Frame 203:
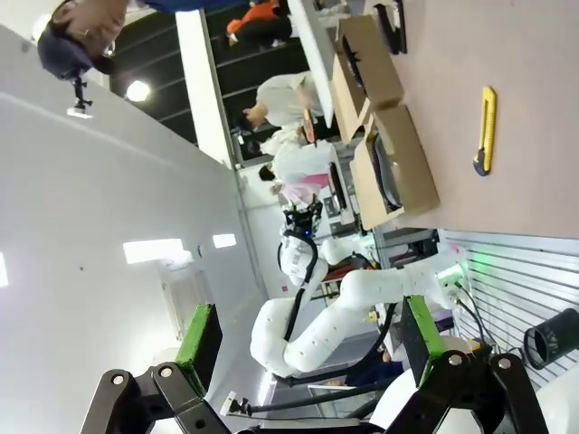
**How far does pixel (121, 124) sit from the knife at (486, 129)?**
313.7 cm

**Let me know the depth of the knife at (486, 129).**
39.5 cm

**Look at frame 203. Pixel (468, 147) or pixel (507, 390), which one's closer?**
Pixel (507, 390)

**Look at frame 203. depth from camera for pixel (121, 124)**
276.6 cm

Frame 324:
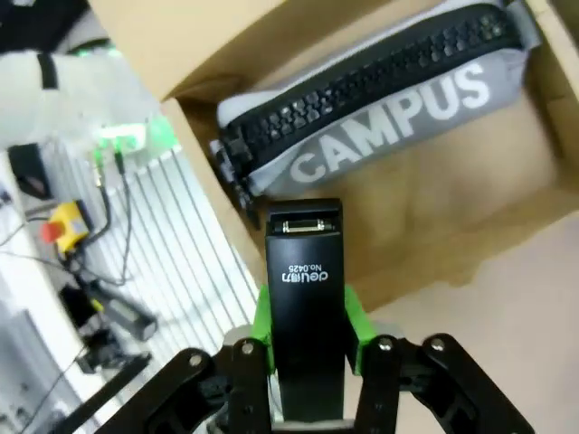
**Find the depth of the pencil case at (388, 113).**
19.9 cm

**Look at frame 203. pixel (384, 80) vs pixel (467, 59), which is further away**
Pixel (384, 80)

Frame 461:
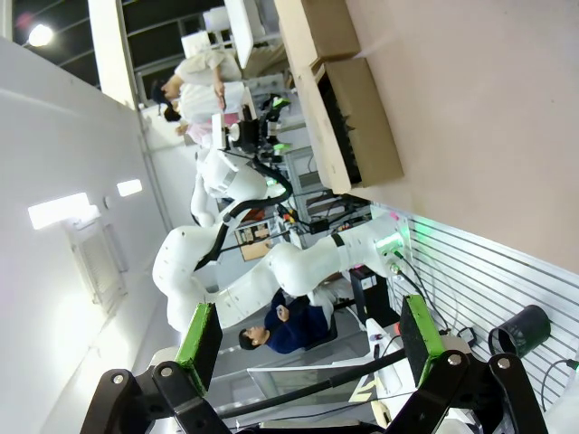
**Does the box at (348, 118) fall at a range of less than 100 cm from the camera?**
Yes

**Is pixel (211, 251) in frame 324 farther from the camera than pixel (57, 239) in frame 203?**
No

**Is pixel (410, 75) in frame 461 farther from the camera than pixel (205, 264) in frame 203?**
No

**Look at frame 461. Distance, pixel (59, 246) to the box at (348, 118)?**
255.2 cm

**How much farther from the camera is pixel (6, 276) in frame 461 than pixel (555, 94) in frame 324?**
129.8 cm

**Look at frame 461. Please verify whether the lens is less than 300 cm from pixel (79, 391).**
Yes

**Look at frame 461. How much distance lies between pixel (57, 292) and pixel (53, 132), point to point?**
151.4 cm

